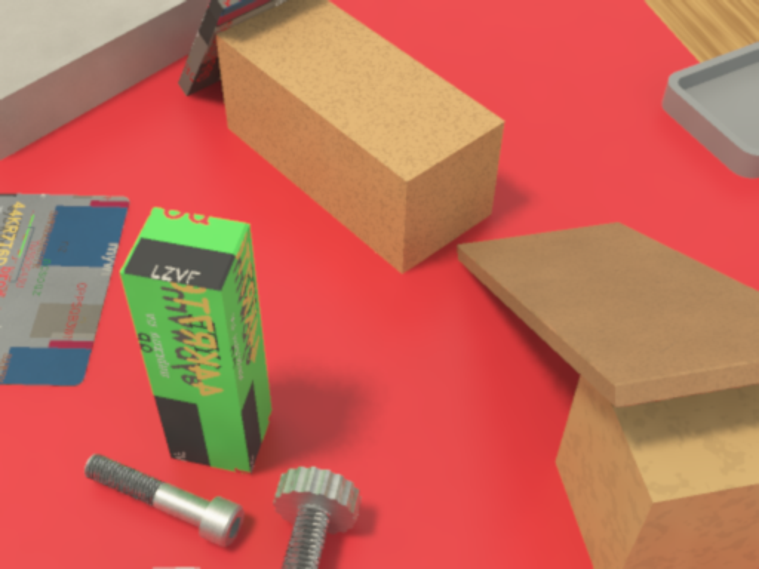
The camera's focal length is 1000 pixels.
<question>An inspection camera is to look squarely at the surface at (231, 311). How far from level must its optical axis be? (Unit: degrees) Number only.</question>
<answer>1</answer>
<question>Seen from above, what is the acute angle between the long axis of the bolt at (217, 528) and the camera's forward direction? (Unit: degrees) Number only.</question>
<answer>67</answer>
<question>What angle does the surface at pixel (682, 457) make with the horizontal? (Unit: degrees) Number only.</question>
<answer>0</answer>
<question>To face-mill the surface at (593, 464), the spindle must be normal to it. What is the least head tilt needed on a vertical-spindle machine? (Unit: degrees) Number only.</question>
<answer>90</answer>
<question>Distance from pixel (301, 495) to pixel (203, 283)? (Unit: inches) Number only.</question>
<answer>3</answer>
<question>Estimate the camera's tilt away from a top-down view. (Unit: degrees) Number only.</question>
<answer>40</answer>
